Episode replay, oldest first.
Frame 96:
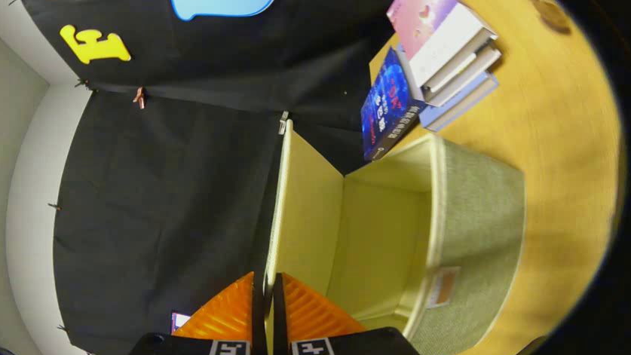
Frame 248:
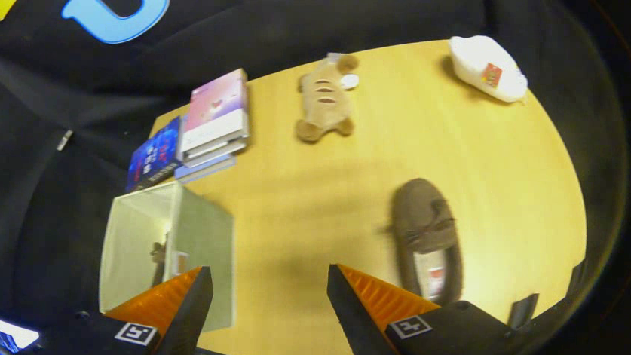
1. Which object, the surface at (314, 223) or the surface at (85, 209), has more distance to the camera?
the surface at (85, 209)
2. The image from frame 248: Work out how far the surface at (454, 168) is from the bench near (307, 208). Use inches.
around 10.7 inches
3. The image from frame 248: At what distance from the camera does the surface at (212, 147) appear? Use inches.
around 19.2 inches
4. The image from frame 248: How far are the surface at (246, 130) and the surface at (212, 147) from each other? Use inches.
around 3.5 inches
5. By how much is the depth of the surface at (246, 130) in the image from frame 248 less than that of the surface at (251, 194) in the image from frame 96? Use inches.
19.7 inches
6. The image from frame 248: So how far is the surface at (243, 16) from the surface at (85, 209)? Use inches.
around 40.3 inches
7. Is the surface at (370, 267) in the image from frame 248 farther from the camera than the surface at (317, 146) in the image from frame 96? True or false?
false
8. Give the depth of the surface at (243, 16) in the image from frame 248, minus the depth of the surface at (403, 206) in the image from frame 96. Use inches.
5.6 inches
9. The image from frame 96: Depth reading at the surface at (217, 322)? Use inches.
around 2.9 inches
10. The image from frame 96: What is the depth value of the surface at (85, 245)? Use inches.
around 30.2 inches
